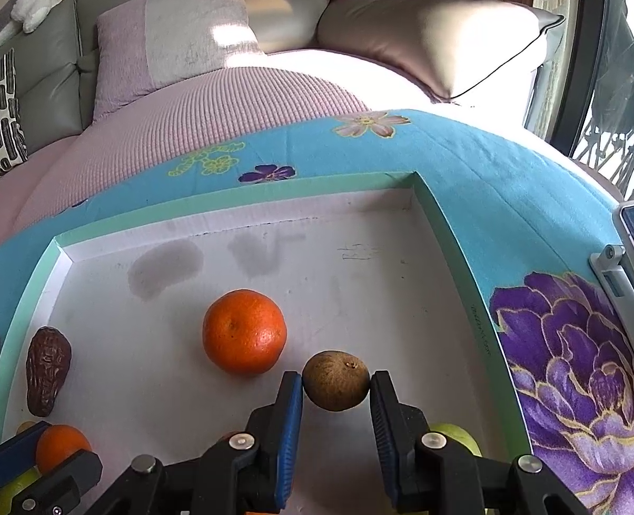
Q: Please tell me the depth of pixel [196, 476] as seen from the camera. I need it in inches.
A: 2.3
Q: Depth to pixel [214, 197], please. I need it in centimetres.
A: 20.5
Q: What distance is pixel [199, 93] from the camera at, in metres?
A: 0.460
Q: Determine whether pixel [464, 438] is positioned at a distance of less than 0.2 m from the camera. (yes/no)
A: Yes
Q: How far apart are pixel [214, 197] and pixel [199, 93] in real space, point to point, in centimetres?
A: 36.7
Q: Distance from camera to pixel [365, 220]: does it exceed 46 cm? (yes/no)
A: No
